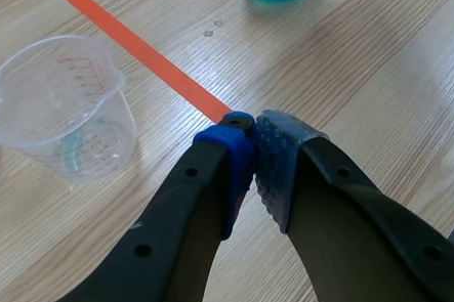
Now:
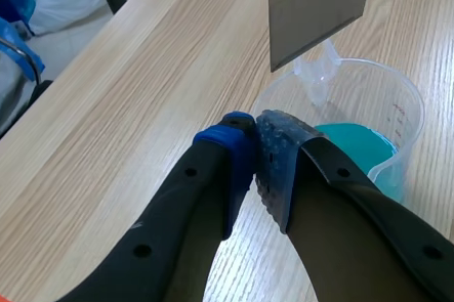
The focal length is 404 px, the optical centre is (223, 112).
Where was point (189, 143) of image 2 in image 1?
out of view
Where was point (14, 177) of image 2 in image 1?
out of view
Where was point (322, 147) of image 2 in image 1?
on the gripper
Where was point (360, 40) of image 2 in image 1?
out of view
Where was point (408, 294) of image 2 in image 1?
on the gripper
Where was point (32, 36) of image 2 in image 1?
out of view
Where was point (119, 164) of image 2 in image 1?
out of view
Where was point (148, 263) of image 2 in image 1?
on the gripper
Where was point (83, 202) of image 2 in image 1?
out of view
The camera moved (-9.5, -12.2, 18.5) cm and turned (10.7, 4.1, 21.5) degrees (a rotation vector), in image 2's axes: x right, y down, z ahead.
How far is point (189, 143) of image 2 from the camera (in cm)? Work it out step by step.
In image 1: out of view, so can't triangulate
Depth by eye ≈ 34.4 cm
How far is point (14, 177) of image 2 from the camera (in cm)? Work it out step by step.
In image 1: out of view, so can't triangulate
Depth by eye ≈ 36.4 cm
